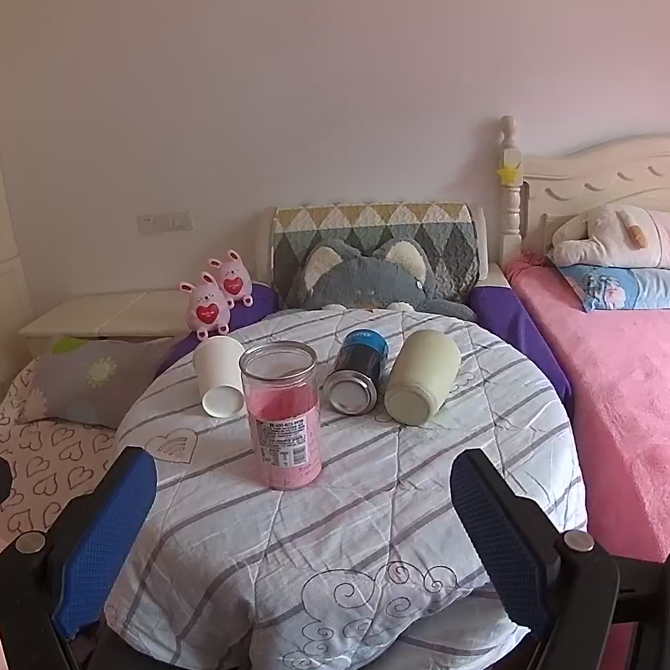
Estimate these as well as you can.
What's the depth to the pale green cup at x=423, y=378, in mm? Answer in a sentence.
The range from the camera to the pale green cup at x=423, y=378 is 457 mm.
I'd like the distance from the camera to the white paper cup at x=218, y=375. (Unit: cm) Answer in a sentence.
In camera coordinates, the white paper cup at x=218, y=375 has a depth of 52.1 cm.
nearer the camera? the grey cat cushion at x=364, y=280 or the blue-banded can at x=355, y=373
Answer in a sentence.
The nearer to the camera, of the grey cat cushion at x=364, y=280 and the blue-banded can at x=355, y=373, is the blue-banded can.
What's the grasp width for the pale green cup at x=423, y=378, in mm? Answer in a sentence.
Measured across, the pale green cup at x=423, y=378 comes to 73 mm.
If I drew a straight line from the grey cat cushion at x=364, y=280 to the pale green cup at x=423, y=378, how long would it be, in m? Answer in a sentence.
Taking depth into account, the grey cat cushion at x=364, y=280 and the pale green cup at x=423, y=378 are 0.789 m apart.
